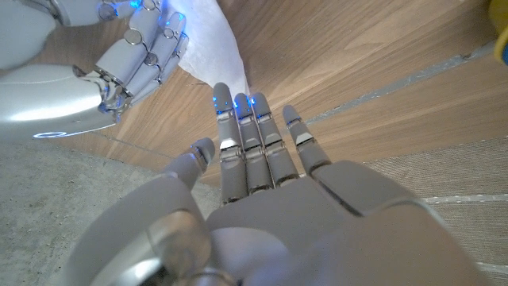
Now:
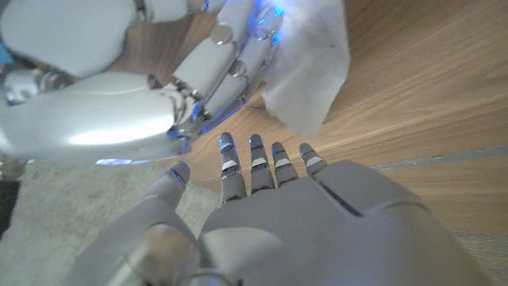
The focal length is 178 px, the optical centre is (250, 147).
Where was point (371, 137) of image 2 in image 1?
[294, 99]
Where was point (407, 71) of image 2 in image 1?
[302, 46]
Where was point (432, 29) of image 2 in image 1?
[308, 17]
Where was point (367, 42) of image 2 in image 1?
[272, 26]
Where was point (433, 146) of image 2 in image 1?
[333, 100]
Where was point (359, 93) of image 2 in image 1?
[277, 64]
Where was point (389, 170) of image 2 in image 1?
[312, 123]
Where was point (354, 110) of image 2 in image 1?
[277, 79]
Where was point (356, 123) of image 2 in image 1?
[281, 89]
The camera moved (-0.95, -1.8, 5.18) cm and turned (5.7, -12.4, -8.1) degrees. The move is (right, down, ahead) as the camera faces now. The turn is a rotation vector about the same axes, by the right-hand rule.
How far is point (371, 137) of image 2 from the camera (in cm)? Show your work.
Same point in image 1: (294, 99)
Lens distortion: small
With the camera's turn undone = (294, 99) rotated by (-5.7, 12.4, 8.1) degrees = (342, 124)
Shift in x = 342 - 371 = -29 px
Pixels from centre = 342 - 250 = 92 px
Depth = (focal length * move right - pixels from centre * move ahead) / shift = (178 * (-0.95) - 92 * 5.18) / (-29) = (-169.1 - 476.56) / (-29) = -645.66 / (-29) = 22.3 cm
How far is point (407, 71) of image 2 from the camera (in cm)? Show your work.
Same point in image 1: (302, 46)
Lens distortion: small, but non-square pixels can throw off triangulation
Estimated depth ~ 14.4 cm
